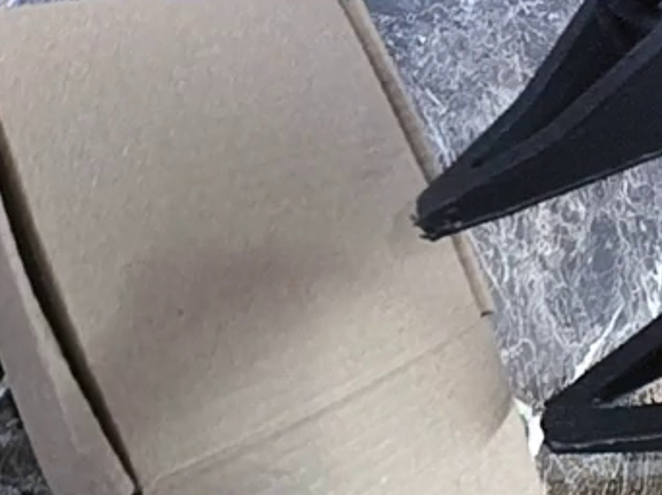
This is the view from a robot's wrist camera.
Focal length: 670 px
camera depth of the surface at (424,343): 15.6 cm.
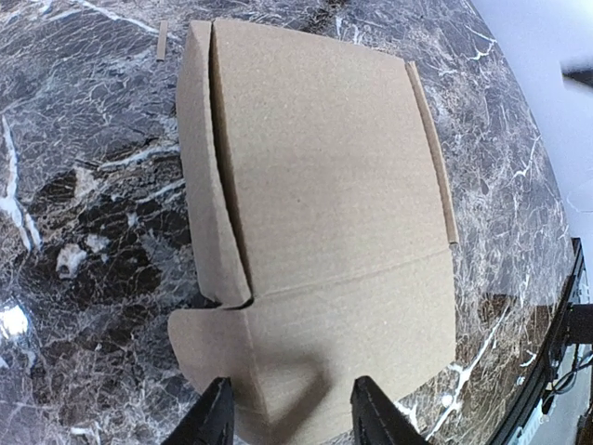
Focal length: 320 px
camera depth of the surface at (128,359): 12.2 cm.
